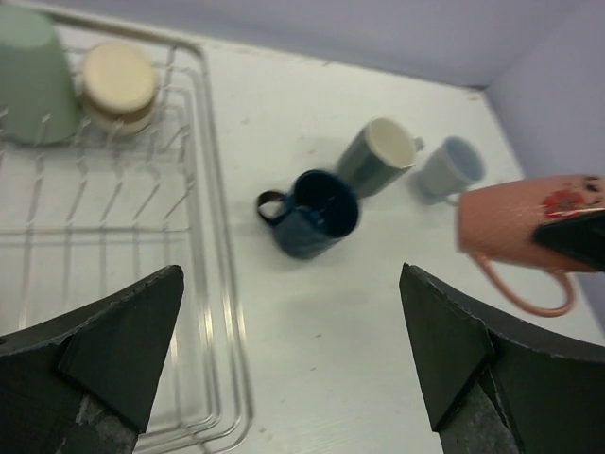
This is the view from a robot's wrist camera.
Of the salmon-pink mug @ (501, 217) and the navy mug @ (318, 213), is the navy mug @ (318, 213) the one that isn't nearer the camera?
A. yes
B. no
A.
Does a tool sliding straight from the salmon-pink mug @ (501, 217) to the navy mug @ (318, 213) move toward the image's right edge?
A. no
B. yes
A.
If the picture were reflected across its vertical centre line, is the navy mug @ (318, 213) then to the left or right of the salmon-pink mug @ (501, 217)?
A. right
B. left
A.
